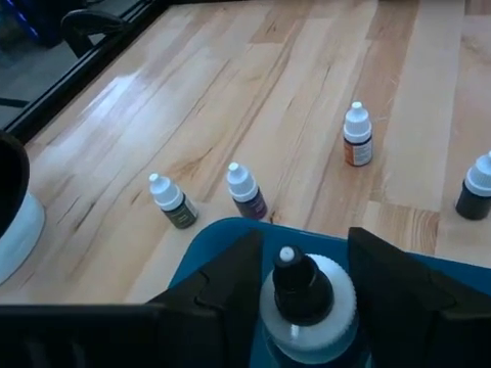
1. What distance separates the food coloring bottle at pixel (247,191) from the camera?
20.7 cm.
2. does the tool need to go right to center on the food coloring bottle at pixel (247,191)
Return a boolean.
False
